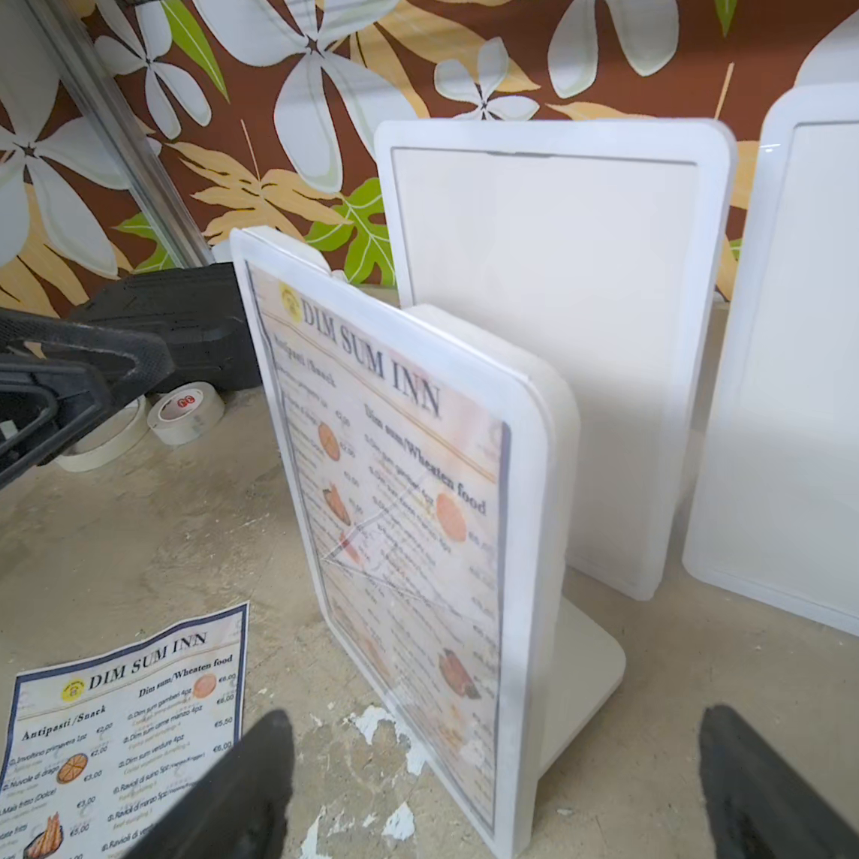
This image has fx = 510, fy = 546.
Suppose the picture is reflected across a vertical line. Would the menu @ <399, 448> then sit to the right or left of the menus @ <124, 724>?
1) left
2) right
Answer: 1) left
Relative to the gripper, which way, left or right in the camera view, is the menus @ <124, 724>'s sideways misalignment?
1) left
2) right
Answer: 1) left
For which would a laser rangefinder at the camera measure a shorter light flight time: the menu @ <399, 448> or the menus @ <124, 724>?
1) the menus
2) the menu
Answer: 2) the menu
